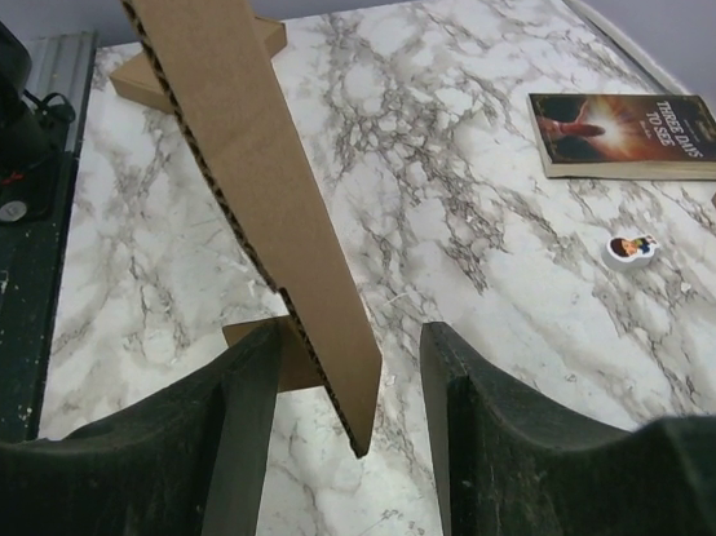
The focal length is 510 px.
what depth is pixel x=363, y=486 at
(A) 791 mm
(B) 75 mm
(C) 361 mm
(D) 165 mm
(C) 361 mm

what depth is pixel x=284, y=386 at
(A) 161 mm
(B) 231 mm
(A) 161 mm

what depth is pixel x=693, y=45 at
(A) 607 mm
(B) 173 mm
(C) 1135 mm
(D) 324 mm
(A) 607 mm

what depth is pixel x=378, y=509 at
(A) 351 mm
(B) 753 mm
(A) 351 mm

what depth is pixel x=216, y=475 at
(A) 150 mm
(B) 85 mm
(B) 85 mm

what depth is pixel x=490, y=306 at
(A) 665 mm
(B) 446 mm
(B) 446 mm

